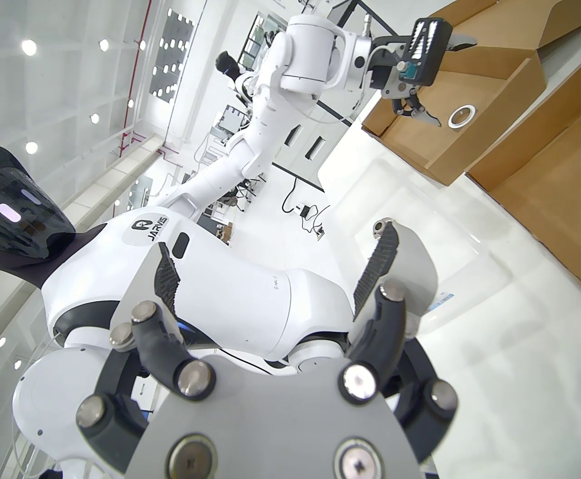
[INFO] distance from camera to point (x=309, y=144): 105 centimetres
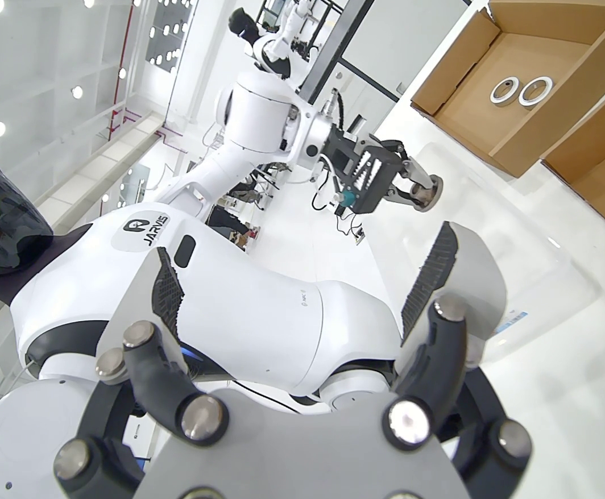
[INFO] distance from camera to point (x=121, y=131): 583 centimetres
